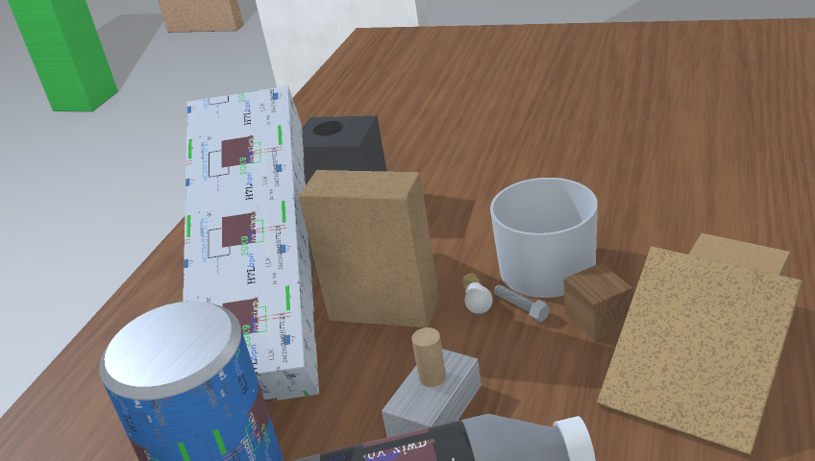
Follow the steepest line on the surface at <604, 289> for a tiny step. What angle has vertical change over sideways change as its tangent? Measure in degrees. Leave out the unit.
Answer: 0
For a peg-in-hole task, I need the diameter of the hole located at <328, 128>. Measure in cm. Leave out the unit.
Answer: 2.6
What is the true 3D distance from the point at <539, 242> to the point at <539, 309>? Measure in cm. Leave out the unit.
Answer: 4.5
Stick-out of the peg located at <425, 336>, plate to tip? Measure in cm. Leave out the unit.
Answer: 3.2
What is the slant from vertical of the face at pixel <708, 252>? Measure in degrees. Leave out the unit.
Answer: 90
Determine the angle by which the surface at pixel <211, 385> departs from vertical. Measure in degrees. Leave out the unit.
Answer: 0
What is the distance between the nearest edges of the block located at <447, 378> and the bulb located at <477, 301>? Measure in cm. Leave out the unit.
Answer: 5.7
